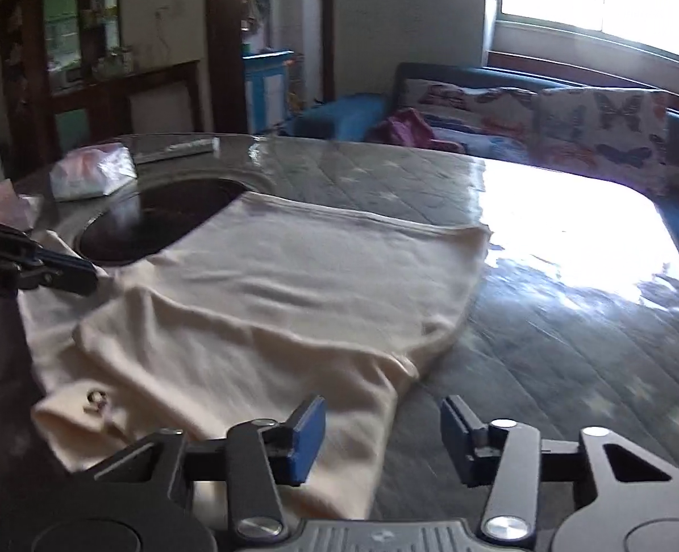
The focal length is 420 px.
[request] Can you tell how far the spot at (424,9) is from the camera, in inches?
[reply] 68.6
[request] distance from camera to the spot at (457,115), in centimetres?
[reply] 169.1
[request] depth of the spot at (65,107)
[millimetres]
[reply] 2221
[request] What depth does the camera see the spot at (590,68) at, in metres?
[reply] 1.981
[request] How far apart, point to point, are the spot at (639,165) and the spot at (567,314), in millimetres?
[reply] 1648
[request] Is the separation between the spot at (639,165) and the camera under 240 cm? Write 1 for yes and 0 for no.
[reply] 1
